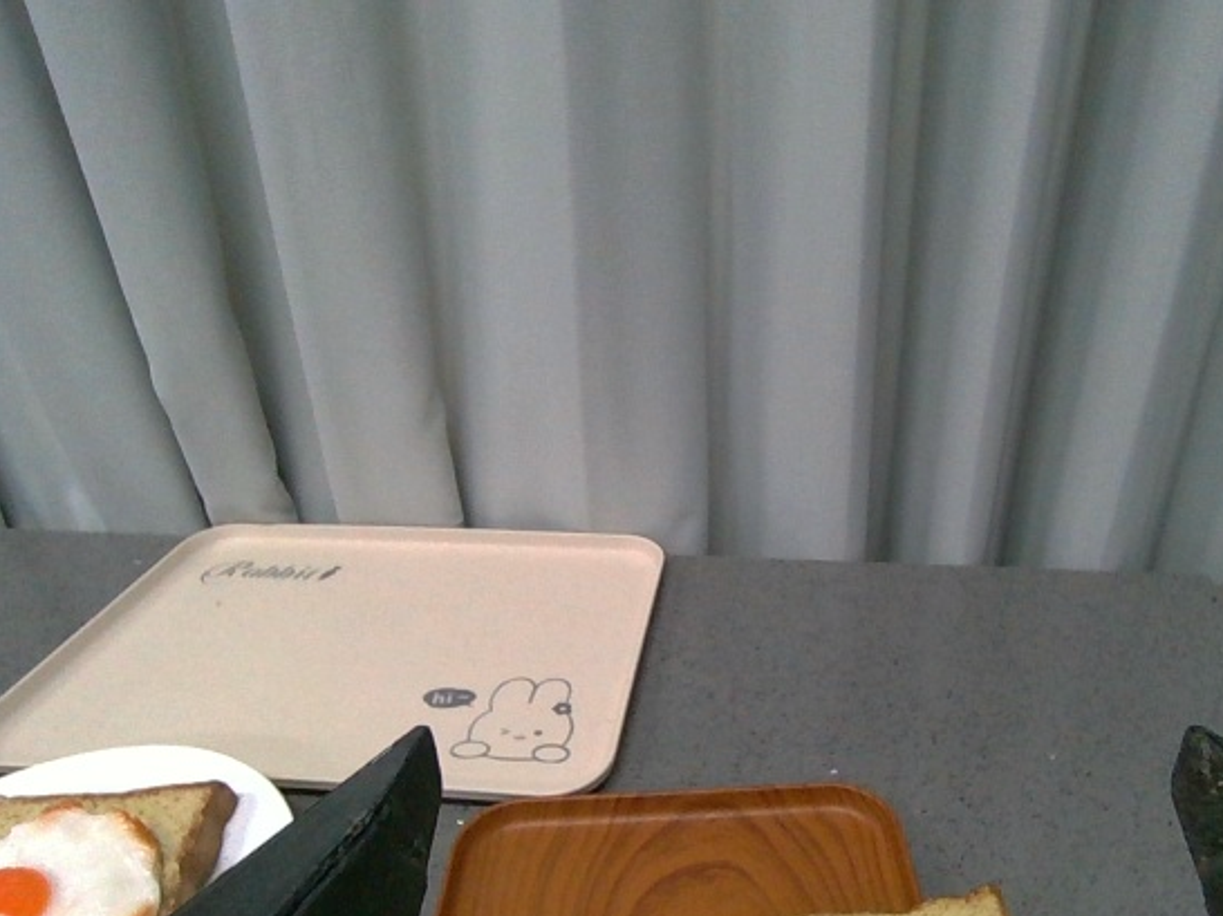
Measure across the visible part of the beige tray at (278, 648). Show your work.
True size ≈ 37.2 cm
Edge pixels: (59, 648), (634, 670)
Size in the image = sqrt((634 - 59)^2 + (670 - 648)^2) = 575 px
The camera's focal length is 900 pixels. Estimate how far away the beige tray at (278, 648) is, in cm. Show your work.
Depth = focal length * true size / size in the image = 900 * 37.2 / 575 = 58.2 cm
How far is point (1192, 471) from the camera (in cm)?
65.7
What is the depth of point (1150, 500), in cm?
65.5
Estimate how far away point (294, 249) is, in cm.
56.1
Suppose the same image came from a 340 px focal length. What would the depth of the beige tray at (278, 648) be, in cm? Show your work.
Depth = focal length * true size / size in the image = 340 * 37.2 / 575 = 22.0 cm
